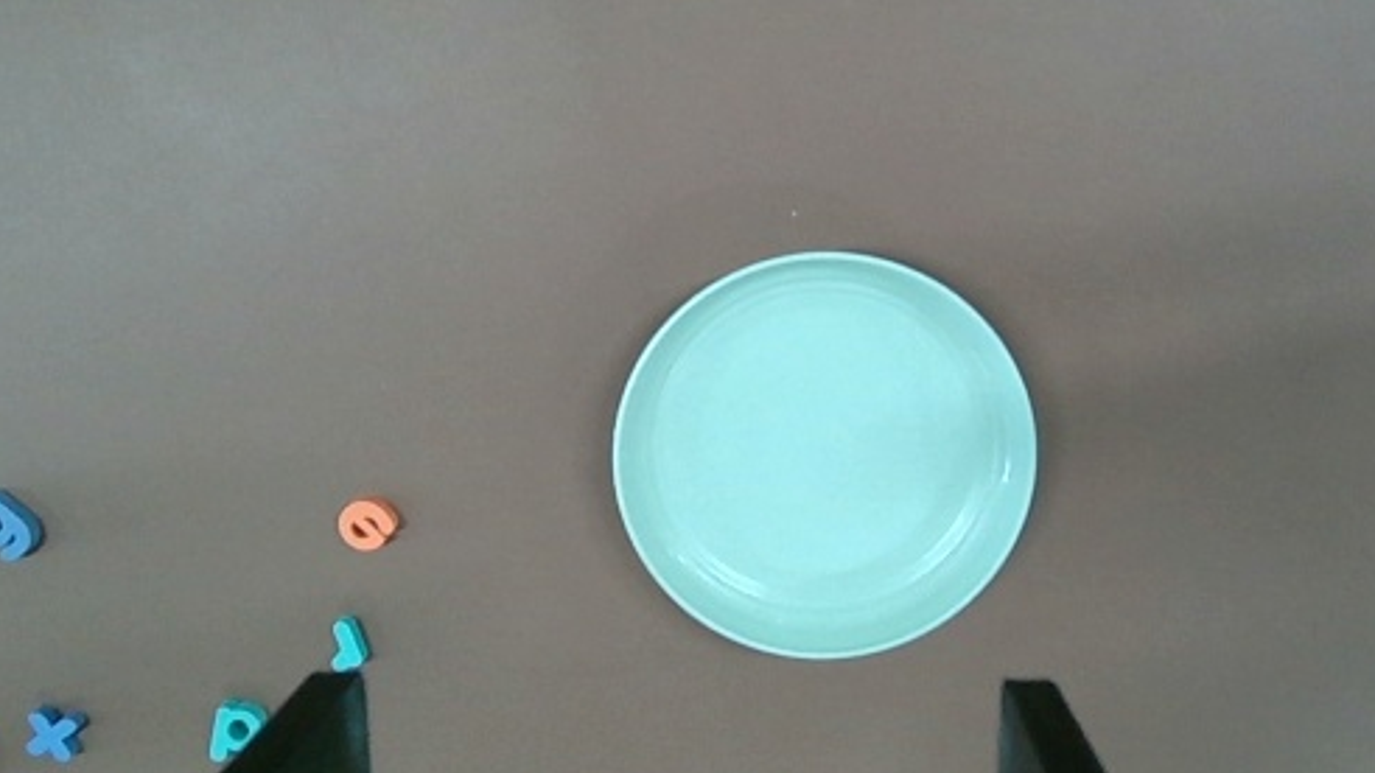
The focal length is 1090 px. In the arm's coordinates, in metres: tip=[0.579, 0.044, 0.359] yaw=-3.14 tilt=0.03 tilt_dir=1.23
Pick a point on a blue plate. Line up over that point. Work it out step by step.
Blue plate: pixel (824, 424)
Where the gripper would land: (742, 328)
Gap right in the image ≈ 0.039 m
Gap up in the image ≈ -0.047 m
Image right, in the arm's axes = (cos(yaw), sin(yaw)) = (cos(-3.14), sin(-3.14)) = (-1.000, -0.002)
Image up, in the arm's axes = (-sin(yaw), cos(yaw)) = (0.002, -1.000)
Move = gap right × image right + gap up × image up = 0.039 × (-1.000, -0.002) + (-0.047) × (0.002, -1.000) = (-0.039, 0.047) m
New position = tip + move = (0.579, 0.044) + (-0.039, 0.047) = (0.540, 0.091) m
Distance to move = √((-0.039)² + 0.047²) = 0.061 m
Lined up to begin with (within 0.02 m)? 0.061 ≥ 0.02, so no
